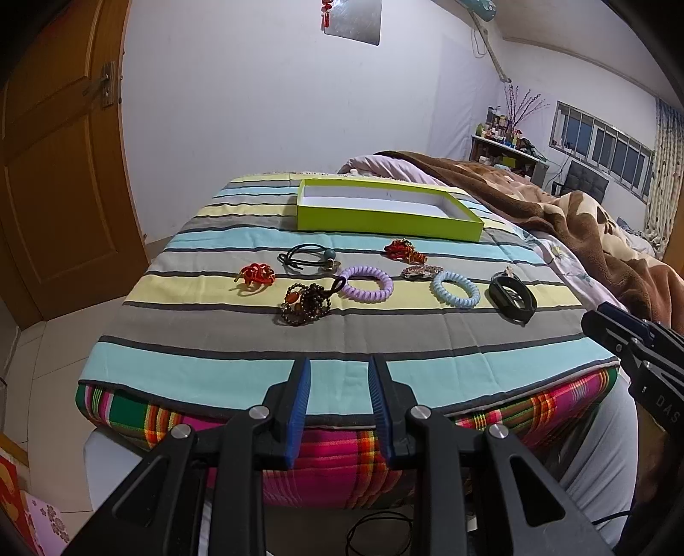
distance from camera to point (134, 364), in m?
0.155
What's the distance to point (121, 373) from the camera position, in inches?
5.7
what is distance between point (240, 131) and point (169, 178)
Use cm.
43.7
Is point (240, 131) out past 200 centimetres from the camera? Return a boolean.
false
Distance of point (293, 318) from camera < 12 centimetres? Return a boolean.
false
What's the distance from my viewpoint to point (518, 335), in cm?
21.3
